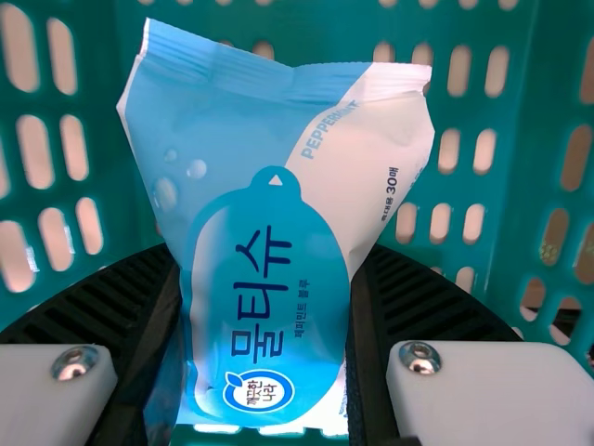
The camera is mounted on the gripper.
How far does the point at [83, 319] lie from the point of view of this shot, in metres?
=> 0.081 m
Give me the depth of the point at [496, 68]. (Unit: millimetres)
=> 169 mm
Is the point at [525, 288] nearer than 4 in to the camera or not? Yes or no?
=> No
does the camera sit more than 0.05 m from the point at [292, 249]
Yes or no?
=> Yes
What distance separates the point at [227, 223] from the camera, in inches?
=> 3.7 in
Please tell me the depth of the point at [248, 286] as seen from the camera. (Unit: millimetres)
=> 96 mm
